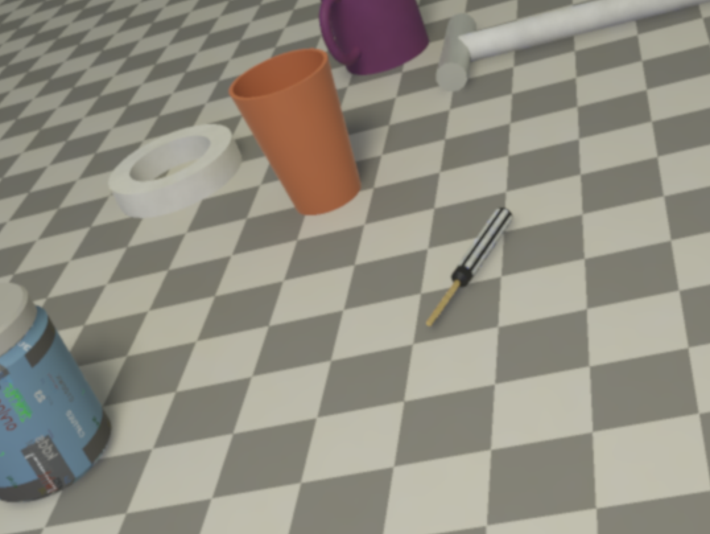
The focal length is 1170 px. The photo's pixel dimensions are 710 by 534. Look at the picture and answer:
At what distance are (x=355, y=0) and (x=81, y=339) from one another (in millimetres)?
407

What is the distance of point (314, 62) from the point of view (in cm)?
88.9

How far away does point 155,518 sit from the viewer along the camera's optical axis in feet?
2.16

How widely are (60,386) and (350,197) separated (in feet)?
0.96

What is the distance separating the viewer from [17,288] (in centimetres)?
69.9

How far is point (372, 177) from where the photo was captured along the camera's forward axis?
3.019 ft

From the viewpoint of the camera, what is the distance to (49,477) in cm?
69.9

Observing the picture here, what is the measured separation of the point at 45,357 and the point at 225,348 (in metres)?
0.14

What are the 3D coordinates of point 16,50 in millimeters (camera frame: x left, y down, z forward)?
(458, -293, 1611)

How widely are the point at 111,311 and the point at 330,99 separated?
0.744 feet

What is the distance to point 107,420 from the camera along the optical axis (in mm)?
737

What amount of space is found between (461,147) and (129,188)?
11.45 inches

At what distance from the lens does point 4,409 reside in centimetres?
67.2

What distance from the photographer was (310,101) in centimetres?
84.5

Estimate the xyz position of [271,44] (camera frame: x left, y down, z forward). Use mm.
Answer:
(90, -241, 1274)

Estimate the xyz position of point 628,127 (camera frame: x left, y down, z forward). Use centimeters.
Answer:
(-19.9, -10.1, 84.6)

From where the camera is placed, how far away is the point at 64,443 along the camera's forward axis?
697 mm
